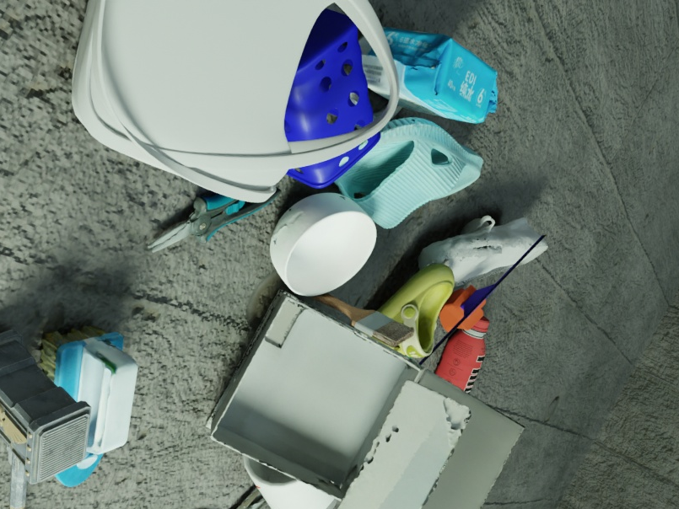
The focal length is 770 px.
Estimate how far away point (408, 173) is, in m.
0.778
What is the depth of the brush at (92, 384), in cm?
60.7
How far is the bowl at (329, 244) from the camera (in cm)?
75.0
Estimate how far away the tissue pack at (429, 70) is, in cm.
72.7
